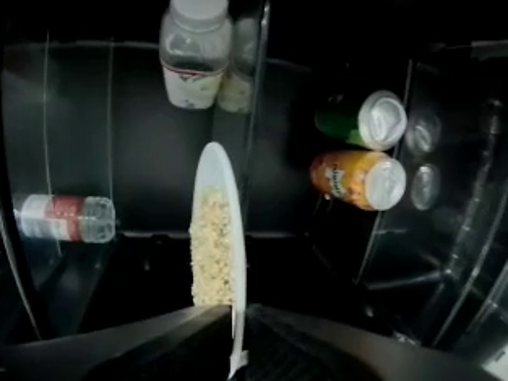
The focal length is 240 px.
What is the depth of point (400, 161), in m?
0.273
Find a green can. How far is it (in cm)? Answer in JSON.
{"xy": [364, 119], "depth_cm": 25.3}
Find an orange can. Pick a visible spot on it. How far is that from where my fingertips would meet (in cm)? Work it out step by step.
Where the fingertips would meet: pixel (223, 301), depth ~ 10.7 cm
Orange can: pixel (357, 179), depth ~ 26.9 cm
Forward = object depth - fingertip depth = 26.9 - 10.7 = 16.2 cm
Right of the fingertips ~ 14.6 cm
Down from the fingertips ~ -6.1 cm
Distance = sqrt(forward**2 + right**2 + down**2) = sqrt(16.2**2 + 14.6**2 + (-6.1)**2) = 22.6 cm
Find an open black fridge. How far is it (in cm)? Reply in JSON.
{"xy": [93, 109], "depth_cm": 31.3}
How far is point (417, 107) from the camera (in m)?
0.256
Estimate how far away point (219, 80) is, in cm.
23.7
